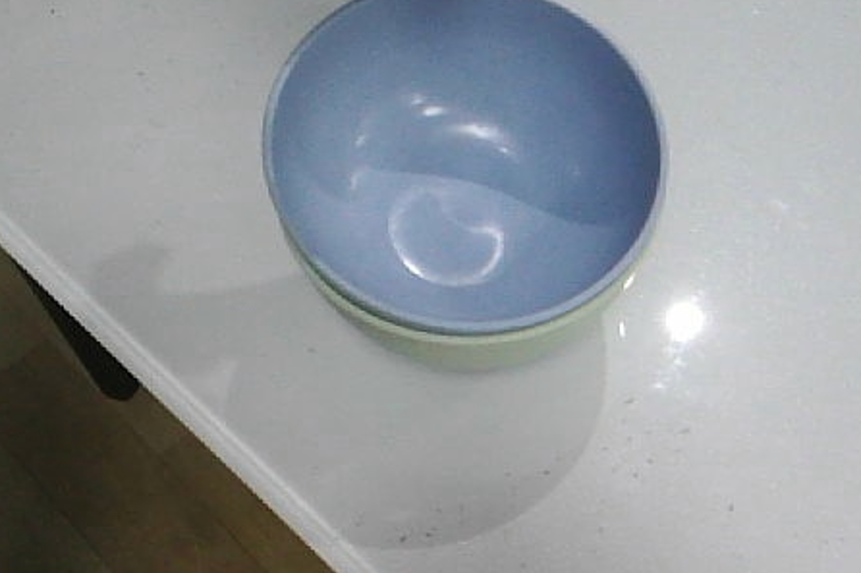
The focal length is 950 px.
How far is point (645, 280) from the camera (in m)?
0.387
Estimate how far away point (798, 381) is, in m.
0.365
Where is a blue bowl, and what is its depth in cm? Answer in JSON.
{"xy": [462, 139], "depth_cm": 38.0}
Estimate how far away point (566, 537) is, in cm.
33.9
